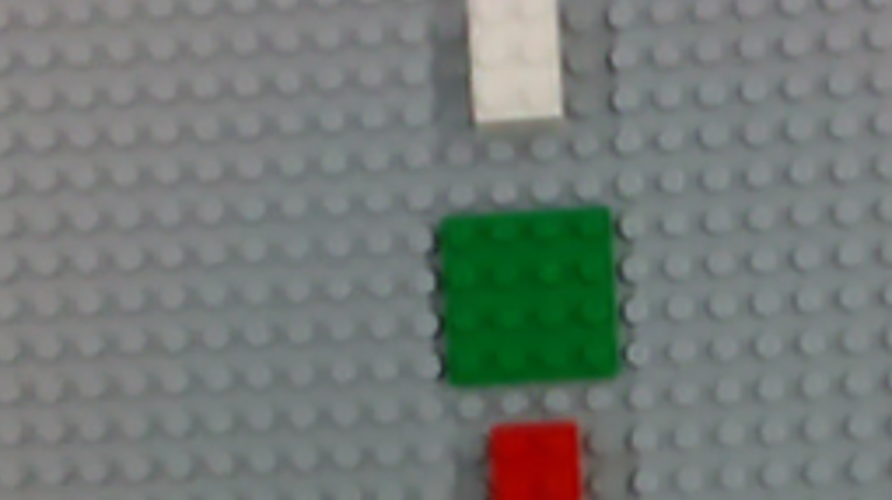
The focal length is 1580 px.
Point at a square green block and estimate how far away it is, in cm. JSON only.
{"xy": [526, 260], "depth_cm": 29.0}
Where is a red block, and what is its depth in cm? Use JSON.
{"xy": [533, 449], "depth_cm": 28.4}
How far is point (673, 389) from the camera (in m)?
0.290
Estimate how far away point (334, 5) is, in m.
0.300
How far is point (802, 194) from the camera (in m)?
0.292
